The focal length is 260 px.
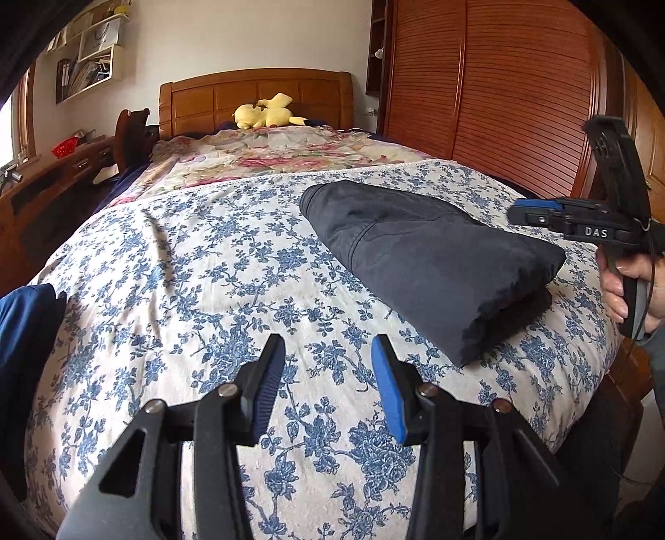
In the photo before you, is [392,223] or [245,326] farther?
[392,223]

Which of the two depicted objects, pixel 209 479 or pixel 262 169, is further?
pixel 262 169

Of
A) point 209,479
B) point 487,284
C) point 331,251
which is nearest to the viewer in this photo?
point 209,479

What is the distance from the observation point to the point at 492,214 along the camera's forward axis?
0.590m

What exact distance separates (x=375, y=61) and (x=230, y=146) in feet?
4.635

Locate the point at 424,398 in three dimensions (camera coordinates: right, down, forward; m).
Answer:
(0.031, 0.040, 0.072)

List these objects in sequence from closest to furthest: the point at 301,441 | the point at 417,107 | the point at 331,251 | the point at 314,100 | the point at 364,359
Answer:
the point at 301,441 → the point at 364,359 → the point at 331,251 → the point at 417,107 → the point at 314,100

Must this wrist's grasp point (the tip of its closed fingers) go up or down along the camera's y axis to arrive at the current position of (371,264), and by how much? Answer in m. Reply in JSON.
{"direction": "up", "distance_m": 0.049}

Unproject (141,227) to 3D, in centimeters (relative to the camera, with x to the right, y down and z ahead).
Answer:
(-42.7, -10.9, 45.1)

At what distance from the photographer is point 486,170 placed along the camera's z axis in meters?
0.912

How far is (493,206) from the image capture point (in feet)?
2.033

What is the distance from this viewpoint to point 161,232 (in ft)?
1.476

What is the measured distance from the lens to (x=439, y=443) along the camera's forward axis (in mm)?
53

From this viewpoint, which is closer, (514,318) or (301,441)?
(301,441)

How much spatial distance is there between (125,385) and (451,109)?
1497 mm

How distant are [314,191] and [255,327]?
0.277 meters

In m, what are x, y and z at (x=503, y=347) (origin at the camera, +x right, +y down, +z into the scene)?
(0.204, 0.084, 0.242)

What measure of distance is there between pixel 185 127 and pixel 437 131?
5.383ft

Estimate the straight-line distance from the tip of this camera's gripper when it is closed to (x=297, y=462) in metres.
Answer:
0.110

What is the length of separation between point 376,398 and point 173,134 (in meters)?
1.970

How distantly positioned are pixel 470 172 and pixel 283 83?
1.520 meters

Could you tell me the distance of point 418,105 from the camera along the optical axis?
3.923ft

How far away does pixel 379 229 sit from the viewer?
331 millimetres

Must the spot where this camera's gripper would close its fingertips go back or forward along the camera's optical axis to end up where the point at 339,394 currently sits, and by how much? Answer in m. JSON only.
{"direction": "forward", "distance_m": 0.078}

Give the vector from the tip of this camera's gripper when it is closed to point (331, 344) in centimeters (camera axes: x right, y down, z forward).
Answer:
(0.1, 3.7, 13.2)

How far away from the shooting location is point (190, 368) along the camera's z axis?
8.71 inches

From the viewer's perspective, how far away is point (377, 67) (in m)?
1.518
